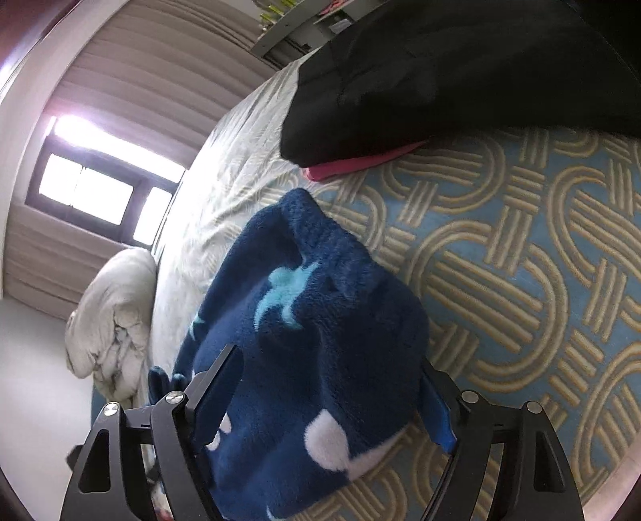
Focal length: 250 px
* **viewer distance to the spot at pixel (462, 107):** 8.8 cm.
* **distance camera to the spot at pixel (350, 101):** 11.6 cm.
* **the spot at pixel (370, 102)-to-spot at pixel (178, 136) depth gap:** 144.6 cm.
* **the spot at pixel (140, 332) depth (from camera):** 74.9 cm.
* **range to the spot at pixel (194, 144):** 166.3 cm.
